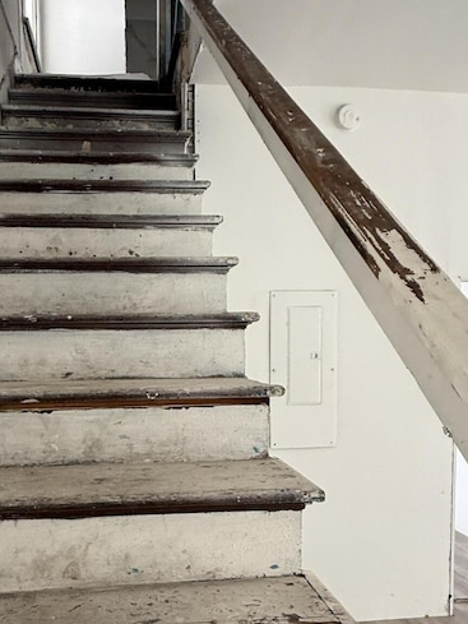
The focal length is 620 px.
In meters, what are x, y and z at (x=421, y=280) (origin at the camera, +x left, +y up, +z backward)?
(-0.20, 0.03, -0.70)

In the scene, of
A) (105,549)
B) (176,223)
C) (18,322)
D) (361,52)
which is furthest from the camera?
(361,52)

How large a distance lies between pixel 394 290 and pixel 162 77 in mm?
3402

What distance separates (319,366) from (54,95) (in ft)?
6.44

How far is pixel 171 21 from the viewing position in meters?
3.90

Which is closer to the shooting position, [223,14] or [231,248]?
[223,14]

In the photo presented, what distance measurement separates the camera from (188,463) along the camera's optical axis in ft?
4.28

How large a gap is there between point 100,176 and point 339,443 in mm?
1659

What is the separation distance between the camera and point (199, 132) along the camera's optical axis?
3.04 metres

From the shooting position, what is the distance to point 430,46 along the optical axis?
2725 millimetres

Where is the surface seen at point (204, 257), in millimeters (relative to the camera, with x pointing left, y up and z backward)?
(87, 153, -1821)

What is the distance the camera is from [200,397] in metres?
1.35

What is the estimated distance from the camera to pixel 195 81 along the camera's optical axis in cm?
301

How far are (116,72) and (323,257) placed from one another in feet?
12.7

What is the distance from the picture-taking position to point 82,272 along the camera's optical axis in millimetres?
1791

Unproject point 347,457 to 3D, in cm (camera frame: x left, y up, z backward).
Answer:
(-55, -71, -304)

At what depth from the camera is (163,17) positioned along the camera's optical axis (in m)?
4.21

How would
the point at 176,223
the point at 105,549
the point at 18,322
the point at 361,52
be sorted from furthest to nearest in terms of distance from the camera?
the point at 361,52 > the point at 176,223 > the point at 18,322 > the point at 105,549

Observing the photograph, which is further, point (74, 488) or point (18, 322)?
point (18, 322)

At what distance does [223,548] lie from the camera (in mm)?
1085

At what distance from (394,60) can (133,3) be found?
20.1 ft

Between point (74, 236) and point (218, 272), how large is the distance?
1.69 ft

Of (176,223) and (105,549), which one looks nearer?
(105,549)
